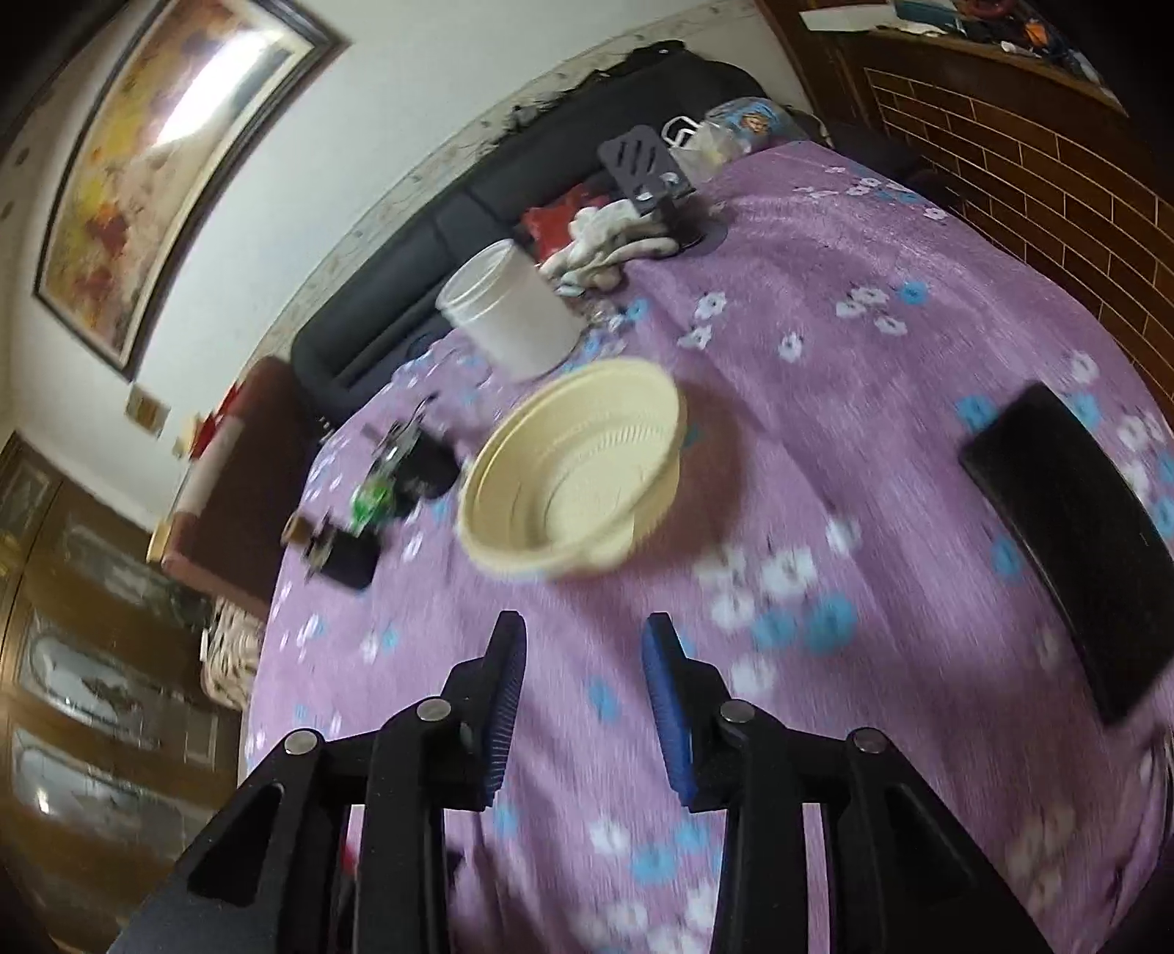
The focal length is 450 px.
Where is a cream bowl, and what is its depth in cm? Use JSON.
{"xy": [577, 478], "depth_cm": 28.3}
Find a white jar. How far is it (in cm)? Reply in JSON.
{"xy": [513, 312], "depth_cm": 33.7}
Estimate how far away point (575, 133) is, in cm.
94.2
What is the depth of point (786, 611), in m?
0.187
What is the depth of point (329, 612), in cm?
42.5
